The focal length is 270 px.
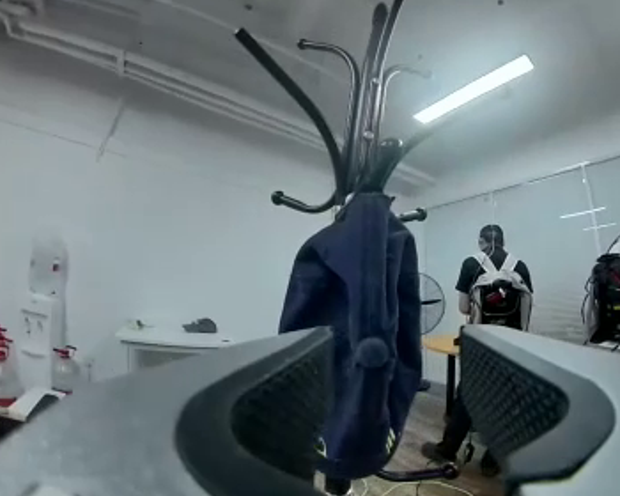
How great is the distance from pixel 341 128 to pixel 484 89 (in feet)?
6.66

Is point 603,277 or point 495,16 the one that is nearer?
point 603,277

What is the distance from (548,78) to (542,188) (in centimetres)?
139.6

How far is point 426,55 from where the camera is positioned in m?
2.36

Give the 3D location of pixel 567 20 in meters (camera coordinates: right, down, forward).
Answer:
(2.299, -2.157, 1.156)

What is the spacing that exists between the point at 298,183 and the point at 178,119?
4.832ft

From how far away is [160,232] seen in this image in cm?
249.6

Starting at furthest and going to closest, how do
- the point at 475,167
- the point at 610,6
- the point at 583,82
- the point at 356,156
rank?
1. the point at 475,167
2. the point at 583,82
3. the point at 610,6
4. the point at 356,156

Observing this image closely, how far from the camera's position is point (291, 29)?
8.132 ft

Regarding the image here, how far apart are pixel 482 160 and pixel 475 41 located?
1542mm

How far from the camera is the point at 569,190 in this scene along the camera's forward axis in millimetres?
1812

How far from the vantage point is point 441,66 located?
2.40 metres

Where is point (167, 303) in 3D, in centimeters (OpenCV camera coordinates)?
(-128.2, 51.3, 245.7)

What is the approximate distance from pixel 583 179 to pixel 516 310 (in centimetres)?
200.2

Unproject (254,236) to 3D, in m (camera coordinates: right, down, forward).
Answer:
(-0.577, -0.112, 2.879)

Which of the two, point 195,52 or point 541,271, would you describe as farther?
point 195,52

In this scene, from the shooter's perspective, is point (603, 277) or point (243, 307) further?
point (243, 307)

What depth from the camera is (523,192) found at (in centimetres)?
230.4

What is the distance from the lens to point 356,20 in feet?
7.20

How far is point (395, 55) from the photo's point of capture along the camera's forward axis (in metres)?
2.51

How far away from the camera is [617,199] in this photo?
1.38 m

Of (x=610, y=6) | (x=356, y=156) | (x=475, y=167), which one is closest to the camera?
(x=356, y=156)

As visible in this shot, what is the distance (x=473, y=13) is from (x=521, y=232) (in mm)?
2440
